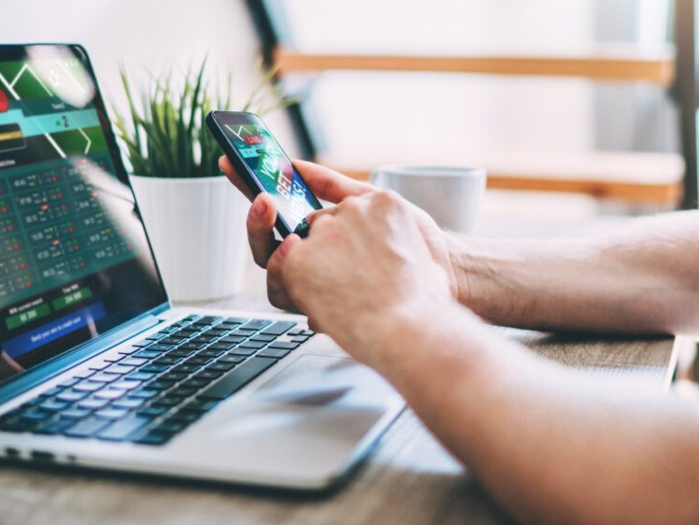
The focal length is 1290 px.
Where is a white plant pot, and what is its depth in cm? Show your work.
Pixel: (195, 234)
Edge pixels: (170, 177), (223, 296)
Size in pixels = √((223 − 170)² + (296 − 177)²) = 130 px
Actual size ≈ 11.0 cm
Depth = focal length × actual size / size in pixels = 1290 × 11.0 / 130 = 109.2 cm
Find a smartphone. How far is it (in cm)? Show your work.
Pixel: (264, 167)
Edge pixels: (221, 111), (309, 228)
Size in pixels = √((309 − 221)² + (228 − 111)²) = 146 px
Actual size ≈ 10.5 cm
Depth = focal length × actual size / size in pixels = 1290 × 10.5 / 146 = 92.8 cm
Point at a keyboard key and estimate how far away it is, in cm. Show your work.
Pixel: (238, 378)
Edge pixels: (203, 398), (274, 359)
Size in pixels = √((274 − 203)² + (398 − 359)²) = 81 px
Actual size ≈ 5.2 cm
Depth = focal length × actual size / size in pixels = 1290 × 5.2 / 81 = 82.8 cm
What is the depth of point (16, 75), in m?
0.922
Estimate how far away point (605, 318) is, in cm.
94.8
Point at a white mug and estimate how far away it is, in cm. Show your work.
Pixel: (438, 192)
Edge pixels: (371, 172), (480, 203)
Size in pixels = √((480 − 371)² + (203 − 172)²) = 113 px
Actual size ≈ 10.2 cm
Depth = focal length × actual size / size in pixels = 1290 × 10.2 / 113 = 116.4 cm
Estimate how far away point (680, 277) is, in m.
0.955
